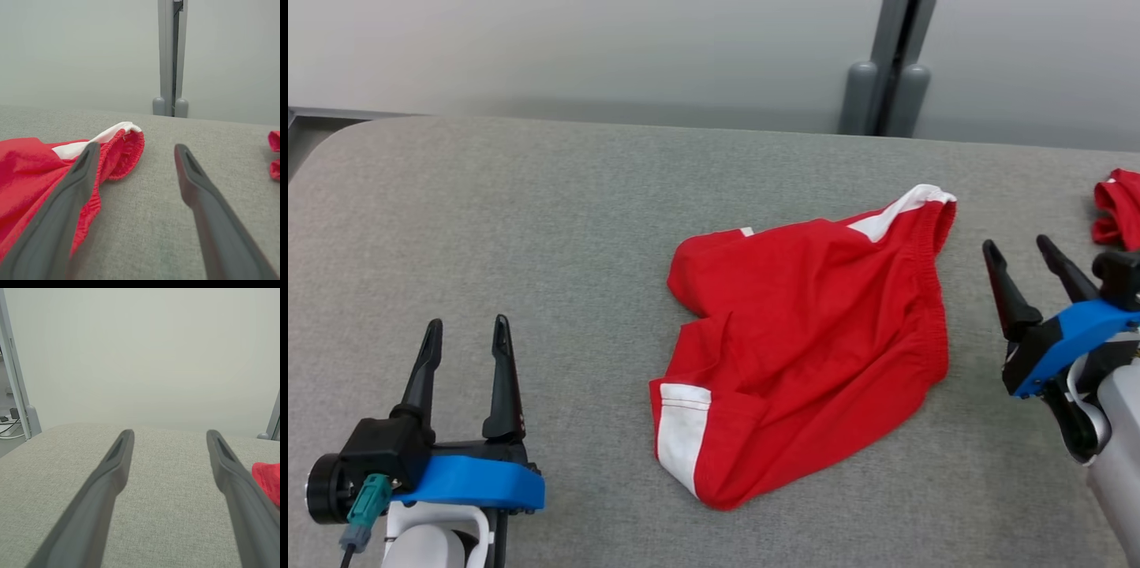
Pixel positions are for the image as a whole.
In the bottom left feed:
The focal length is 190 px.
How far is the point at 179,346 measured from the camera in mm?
595

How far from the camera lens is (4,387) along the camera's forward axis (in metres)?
1.86

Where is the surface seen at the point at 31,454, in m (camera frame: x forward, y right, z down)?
(0.378, -0.189, 0.047)

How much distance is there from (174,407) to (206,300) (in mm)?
357

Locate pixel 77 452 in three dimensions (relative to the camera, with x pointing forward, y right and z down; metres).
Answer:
(0.365, -0.108, 0.043)

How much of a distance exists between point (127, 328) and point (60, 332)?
0.807 feet

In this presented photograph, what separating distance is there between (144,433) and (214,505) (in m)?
0.23

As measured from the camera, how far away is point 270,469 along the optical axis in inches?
8.69

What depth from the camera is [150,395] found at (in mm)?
705

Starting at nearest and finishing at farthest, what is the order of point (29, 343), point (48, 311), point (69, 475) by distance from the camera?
point (69, 475) < point (48, 311) < point (29, 343)

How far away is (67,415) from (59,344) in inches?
11.25

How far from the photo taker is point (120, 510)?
0.24 meters

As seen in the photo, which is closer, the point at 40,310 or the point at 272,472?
the point at 272,472

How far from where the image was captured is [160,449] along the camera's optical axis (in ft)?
1.17

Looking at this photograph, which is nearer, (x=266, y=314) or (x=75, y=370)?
(x=266, y=314)

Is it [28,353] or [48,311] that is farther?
[28,353]

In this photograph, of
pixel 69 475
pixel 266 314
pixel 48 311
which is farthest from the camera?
pixel 48 311

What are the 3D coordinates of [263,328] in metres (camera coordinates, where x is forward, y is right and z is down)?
(0.495, 0.362, -0.297)

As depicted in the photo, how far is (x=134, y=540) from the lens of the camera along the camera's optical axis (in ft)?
0.68

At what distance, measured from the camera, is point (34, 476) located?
31.5 cm

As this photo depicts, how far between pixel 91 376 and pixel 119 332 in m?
0.19

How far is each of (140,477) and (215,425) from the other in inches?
19.04

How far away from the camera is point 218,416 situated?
2.171 ft
